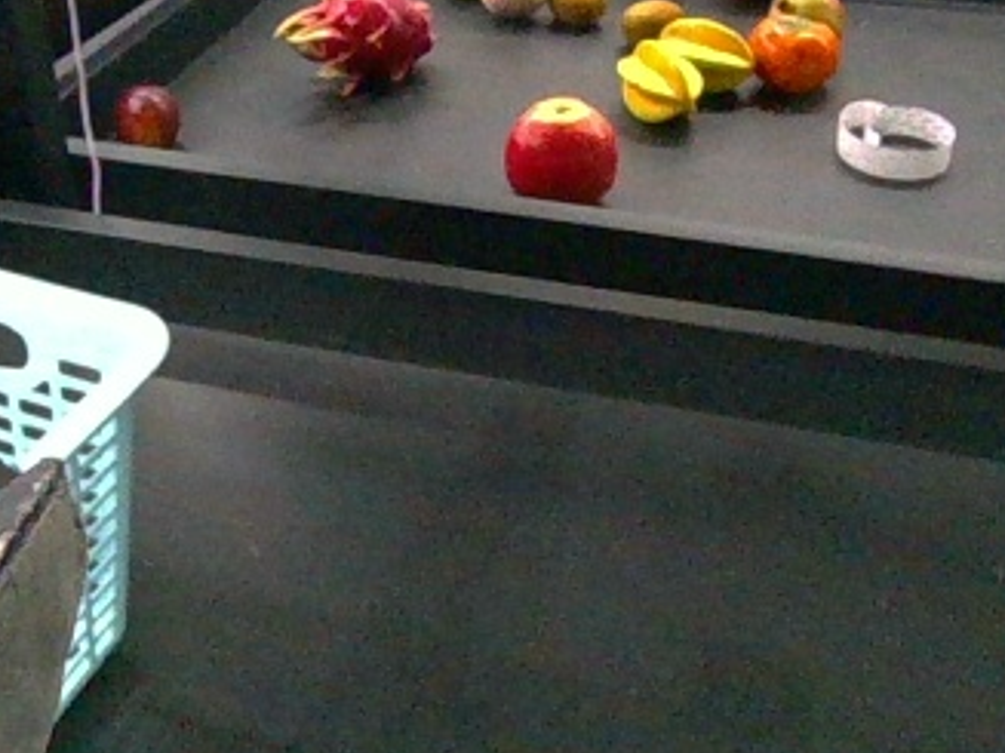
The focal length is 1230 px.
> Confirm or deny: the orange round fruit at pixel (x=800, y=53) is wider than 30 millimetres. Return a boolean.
true
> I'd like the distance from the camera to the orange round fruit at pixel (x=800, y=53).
Looks like 1160 millimetres.
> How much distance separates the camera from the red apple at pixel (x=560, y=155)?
978 millimetres or so.
